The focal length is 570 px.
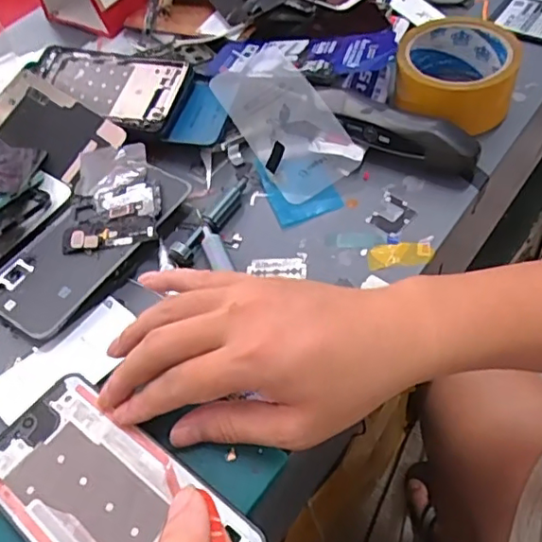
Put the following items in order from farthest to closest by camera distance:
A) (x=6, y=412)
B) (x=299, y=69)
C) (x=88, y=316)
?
1. (x=299, y=69)
2. (x=88, y=316)
3. (x=6, y=412)

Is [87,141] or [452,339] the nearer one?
[452,339]

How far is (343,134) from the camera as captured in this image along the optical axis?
0.45 metres

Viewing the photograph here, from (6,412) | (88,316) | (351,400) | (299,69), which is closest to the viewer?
(351,400)

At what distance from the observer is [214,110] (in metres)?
0.48

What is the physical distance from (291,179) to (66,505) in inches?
10.67

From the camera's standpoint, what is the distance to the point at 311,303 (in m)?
0.30

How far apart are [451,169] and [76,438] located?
31.6 centimetres

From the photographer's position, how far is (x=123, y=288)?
414mm

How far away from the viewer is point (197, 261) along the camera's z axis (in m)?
0.42

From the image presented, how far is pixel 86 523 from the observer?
302 millimetres

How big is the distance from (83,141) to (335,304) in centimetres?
29.2

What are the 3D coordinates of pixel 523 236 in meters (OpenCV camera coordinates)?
(0.406, -0.056, 0.913)

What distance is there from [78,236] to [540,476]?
0.44 meters

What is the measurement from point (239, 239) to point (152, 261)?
0.07m

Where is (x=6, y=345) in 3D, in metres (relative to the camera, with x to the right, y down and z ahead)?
(-0.180, 0.051, 0.397)

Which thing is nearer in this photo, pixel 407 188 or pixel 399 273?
pixel 399 273

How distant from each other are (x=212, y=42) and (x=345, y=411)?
40.7cm

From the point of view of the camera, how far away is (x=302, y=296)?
300 millimetres

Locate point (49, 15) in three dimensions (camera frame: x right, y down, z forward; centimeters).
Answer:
(-24.8, -28.7, 64.4)

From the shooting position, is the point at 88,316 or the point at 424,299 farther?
the point at 88,316

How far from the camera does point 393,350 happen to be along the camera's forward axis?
30.0 centimetres

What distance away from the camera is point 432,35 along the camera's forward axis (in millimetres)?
483
